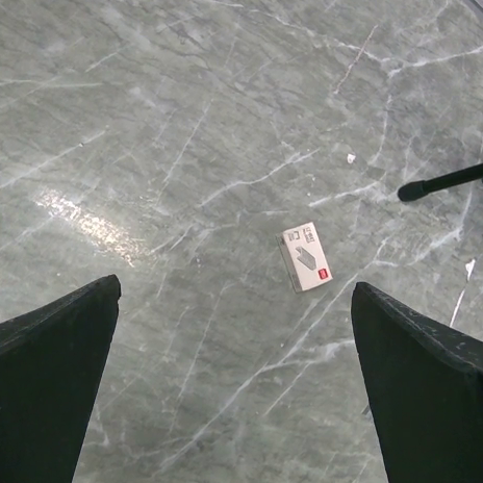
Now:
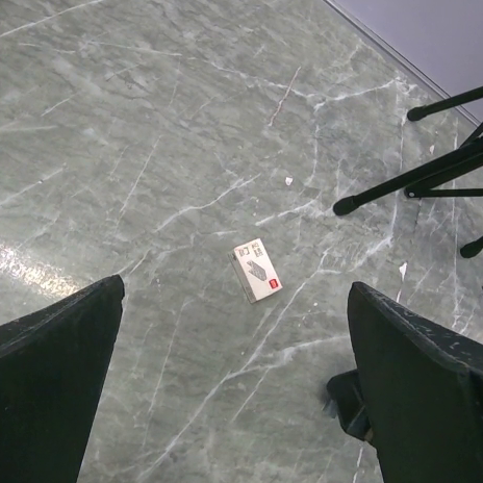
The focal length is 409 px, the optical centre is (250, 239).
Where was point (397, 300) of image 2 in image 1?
[458, 301]
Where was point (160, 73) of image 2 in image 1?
[218, 27]
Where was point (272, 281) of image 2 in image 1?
[321, 271]
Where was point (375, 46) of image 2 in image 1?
[468, 2]
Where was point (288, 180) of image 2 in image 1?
[350, 157]
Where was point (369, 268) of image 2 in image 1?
[431, 262]
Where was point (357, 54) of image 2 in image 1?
[446, 11]
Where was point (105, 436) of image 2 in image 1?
[132, 418]
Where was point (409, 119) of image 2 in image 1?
out of view
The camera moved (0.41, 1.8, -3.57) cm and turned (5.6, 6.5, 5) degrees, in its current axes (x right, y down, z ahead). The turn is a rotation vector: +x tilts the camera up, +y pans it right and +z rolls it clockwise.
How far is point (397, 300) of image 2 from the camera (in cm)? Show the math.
Match in image 1: (458, 301)
Lens distortion: small
With the camera's turn undone = (458, 301) rotated by (-5.6, -6.5, -5) degrees = (412, 322)
Parallax in y = 322 − 300 = 22 px
Pixels from centre = 322 − 239 = 83 px
Depth = (focal length × move down − pixels from centre × move ahead) ÷ parallax = (409 × 1.8 − 83 × (-3.57)) ÷ 22 = (736.2 − (-296.31)) ÷ 22 = 1032.51 ÷ 22 = 46.9 cm
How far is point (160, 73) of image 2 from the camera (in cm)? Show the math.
Match in image 1: (218, 27)
Lens distortion: small
With the camera's turn undone = (218, 27) rotated by (-5.6, -6.5, -5) degrees = (157, 78)
Parallax in y = 78 − 73 = 5 px, too small to triangulate
Depth ≈ 41.3 cm
